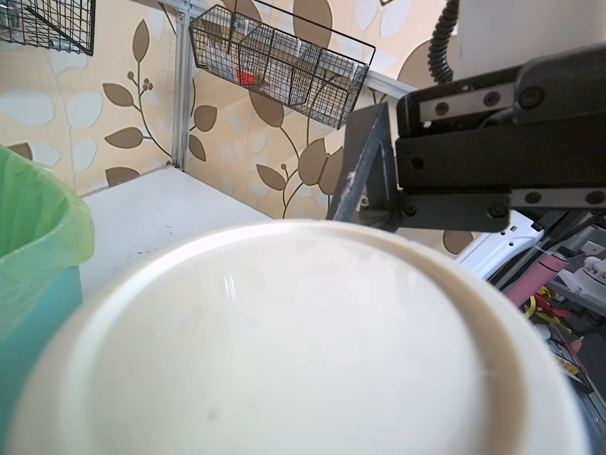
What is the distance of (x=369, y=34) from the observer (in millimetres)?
560

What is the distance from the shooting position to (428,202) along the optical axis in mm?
143

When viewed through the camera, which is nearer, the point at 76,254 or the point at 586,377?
the point at 76,254

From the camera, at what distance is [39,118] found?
461 mm

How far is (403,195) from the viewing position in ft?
0.485

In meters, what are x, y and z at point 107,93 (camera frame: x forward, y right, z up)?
(0.560, -0.444, 0.284)

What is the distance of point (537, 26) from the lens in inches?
4.29

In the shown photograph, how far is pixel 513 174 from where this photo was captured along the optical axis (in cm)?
12.4

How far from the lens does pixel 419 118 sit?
14.0 centimetres

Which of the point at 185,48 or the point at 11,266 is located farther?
the point at 185,48

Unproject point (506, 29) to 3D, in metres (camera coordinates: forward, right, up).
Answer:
(0.113, 0.089, 0.081)

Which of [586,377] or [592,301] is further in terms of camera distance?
[592,301]

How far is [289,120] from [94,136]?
472 mm

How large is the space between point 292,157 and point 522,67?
2.178 feet

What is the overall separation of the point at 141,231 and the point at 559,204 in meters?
0.642

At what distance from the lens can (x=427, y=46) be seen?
539 millimetres

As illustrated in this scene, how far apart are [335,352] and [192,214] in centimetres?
66.3

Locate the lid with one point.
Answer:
[287,334]
